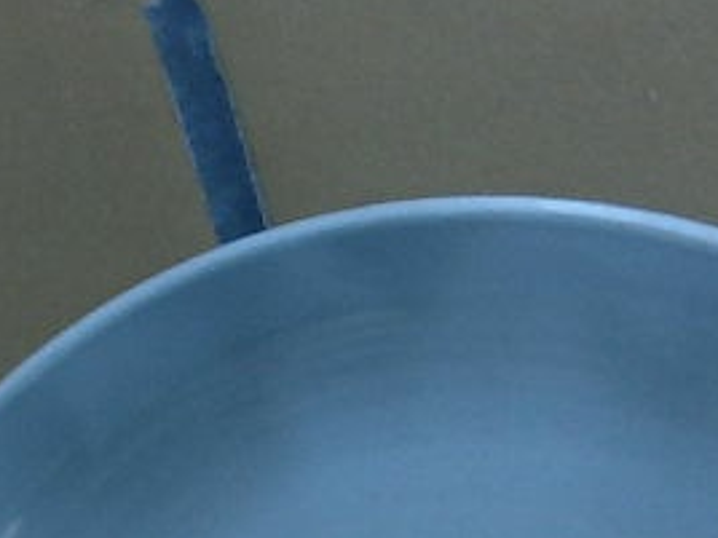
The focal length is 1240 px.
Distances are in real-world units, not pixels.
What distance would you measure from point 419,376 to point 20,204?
0.08 metres

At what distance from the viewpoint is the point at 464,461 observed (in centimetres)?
18.3

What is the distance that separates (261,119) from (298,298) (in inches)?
1.63

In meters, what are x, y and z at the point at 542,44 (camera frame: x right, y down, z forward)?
(0.029, -0.035, 0.199)

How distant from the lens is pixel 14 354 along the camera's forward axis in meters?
0.21

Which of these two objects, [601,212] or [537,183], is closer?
[601,212]

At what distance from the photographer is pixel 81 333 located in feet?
0.57

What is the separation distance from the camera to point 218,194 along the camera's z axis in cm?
20.6

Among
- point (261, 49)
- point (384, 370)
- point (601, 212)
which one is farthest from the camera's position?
point (261, 49)

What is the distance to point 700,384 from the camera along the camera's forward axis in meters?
0.17

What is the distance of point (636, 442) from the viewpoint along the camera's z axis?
7.00 inches

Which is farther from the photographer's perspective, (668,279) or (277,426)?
(277,426)

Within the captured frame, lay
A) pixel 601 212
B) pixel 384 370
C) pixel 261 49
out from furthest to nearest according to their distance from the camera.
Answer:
1. pixel 261 49
2. pixel 384 370
3. pixel 601 212

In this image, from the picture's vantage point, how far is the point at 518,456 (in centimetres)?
18.2

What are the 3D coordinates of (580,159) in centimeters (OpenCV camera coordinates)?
(3.4, -1.7, 19.4)

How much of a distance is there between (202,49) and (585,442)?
91 millimetres

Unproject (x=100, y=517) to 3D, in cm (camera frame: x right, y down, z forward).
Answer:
(-4.0, 3.9, 18.9)

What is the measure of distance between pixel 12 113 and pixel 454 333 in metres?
0.09

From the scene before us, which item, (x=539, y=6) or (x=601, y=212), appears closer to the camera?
(x=601, y=212)

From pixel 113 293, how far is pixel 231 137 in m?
0.03

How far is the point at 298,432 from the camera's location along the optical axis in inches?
7.41

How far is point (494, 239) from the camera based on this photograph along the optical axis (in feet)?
0.56
